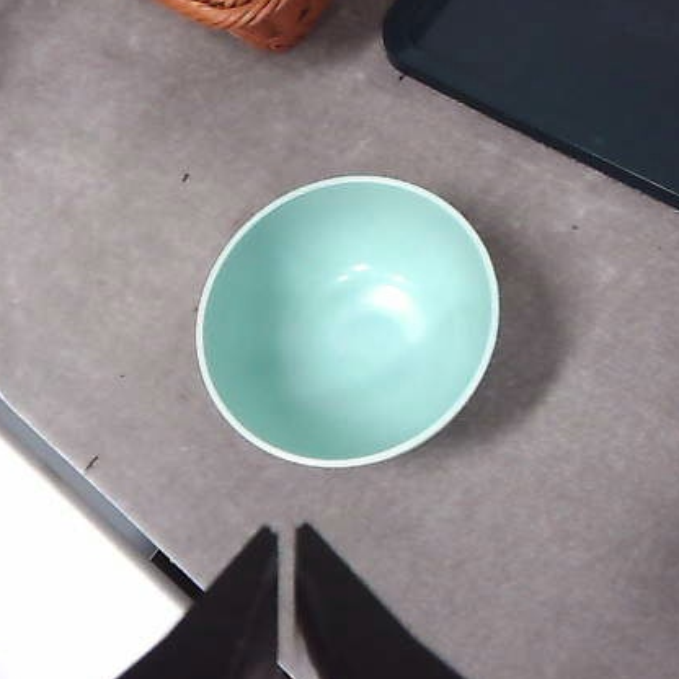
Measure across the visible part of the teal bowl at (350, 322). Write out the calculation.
True size ≈ 11.9 cm
Opposite edges: (196, 322), (498, 322)
Apparent size = 498 − 196 = 302 px
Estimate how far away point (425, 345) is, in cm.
32.4
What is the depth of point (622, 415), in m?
0.30
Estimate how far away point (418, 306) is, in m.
0.33
